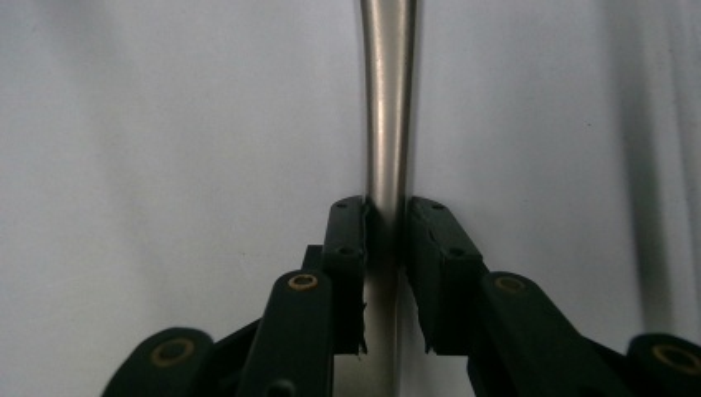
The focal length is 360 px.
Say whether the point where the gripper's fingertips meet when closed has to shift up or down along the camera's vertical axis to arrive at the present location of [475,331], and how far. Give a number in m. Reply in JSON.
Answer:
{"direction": "down", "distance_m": 0.019}

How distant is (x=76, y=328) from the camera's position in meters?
0.119

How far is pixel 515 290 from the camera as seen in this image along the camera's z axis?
63 mm

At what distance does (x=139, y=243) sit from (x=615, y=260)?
14.4 centimetres

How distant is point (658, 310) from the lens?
0.344 ft

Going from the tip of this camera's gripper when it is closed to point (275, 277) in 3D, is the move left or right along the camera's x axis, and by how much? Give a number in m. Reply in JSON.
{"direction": "left", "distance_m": 0.032}

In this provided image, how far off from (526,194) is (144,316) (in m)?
0.125

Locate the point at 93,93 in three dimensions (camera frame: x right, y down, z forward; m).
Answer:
(-0.076, -0.031, 0.106)

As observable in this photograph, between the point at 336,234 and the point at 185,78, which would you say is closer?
the point at 336,234

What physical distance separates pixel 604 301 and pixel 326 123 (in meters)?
0.097

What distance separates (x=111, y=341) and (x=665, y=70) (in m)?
0.184

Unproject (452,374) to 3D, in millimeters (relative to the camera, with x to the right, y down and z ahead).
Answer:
(30, 52, 106)

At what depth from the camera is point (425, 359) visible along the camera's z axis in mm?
94

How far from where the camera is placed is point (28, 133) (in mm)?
109

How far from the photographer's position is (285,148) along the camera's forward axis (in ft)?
0.344

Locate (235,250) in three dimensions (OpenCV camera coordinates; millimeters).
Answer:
(-35, 16, 111)

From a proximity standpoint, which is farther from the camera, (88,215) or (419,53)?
(88,215)

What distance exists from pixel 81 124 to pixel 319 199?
76 mm

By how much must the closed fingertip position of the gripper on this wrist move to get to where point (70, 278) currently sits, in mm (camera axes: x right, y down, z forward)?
(-100, 20, 4)

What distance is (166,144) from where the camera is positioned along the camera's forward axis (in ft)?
0.351

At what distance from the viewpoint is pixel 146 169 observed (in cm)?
10.9

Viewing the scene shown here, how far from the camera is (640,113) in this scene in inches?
3.83

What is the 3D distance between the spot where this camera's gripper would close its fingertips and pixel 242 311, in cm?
5.2
